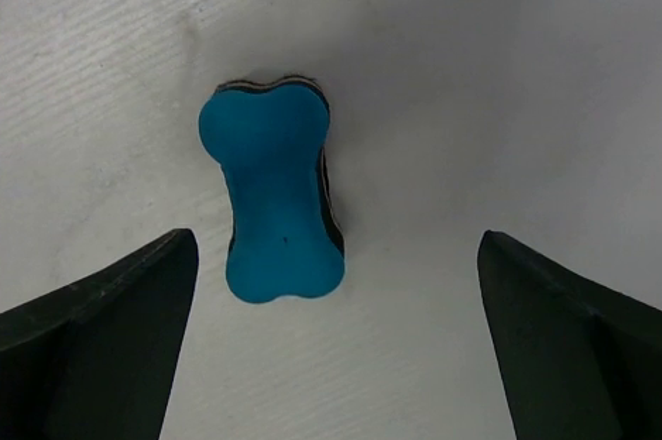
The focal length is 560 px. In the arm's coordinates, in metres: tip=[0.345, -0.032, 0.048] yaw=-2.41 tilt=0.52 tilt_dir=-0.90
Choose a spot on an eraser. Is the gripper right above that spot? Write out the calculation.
Eraser: at (274, 192)
Spot straight below the gripper: (324, 195)
Offset right in the image ≈ -0.015 m
Offset up in the image ≈ 0.004 m
Image right, in the arm's axes = (cos(yaw), sin(yaw)) = (cos(-2.41), sin(-2.41)) = (-0.744, -0.668)
Image up, in the arm's axes = (-sin(yaw), cos(yaw)) = (0.668, -0.744)
Move = offset right · image right + offset up · image up = -0.015 · (-0.744, -0.668) + 0.004 · (0.668, -0.744) = (0.014, 0.007) m
New position = tip + move = (0.345, -0.032) + (0.014, 0.007) = (0.359, -0.025) m
Length of the move = √(0.014² + 0.007²) = 0.016 m
Lined up (within 0.02 m)? 0.016 < 0.02, so yes
